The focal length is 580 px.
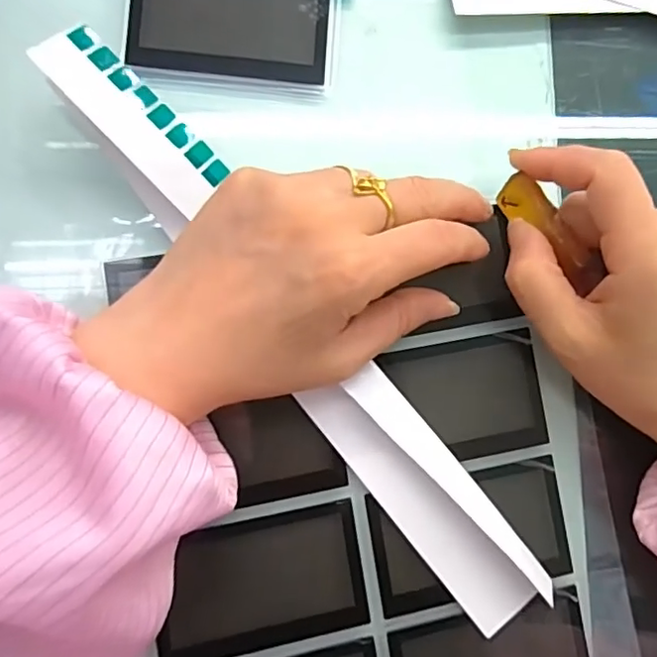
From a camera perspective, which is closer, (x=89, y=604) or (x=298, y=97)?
(x=89, y=604)

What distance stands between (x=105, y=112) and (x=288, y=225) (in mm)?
90

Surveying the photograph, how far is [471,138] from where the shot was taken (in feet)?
0.846

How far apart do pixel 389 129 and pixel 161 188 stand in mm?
103

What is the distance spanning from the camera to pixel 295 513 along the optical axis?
0.835 ft

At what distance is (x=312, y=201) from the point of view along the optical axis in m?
0.199

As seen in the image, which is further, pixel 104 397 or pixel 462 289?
pixel 462 289

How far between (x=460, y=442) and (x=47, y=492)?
15.5 centimetres

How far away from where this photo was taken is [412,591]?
0.842 ft

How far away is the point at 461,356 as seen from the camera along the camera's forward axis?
25.4cm

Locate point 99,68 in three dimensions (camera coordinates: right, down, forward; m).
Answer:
(-0.088, -0.101, 0.226)

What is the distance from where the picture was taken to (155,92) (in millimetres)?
234

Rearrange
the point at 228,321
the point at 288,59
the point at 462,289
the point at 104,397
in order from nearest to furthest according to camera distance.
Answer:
1. the point at 104,397
2. the point at 228,321
3. the point at 288,59
4. the point at 462,289

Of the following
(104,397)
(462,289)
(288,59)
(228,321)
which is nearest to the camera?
(104,397)

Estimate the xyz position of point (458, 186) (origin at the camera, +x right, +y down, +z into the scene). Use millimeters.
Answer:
(53, -57, 224)

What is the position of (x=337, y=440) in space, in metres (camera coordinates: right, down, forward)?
(0.005, 0.047, 0.254)

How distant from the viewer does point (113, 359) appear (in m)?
0.205

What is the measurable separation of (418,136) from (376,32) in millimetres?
53

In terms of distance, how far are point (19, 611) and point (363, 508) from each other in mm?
126

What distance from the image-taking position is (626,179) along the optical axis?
193mm

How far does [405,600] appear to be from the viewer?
0.842 feet

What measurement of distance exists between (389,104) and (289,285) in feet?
0.376
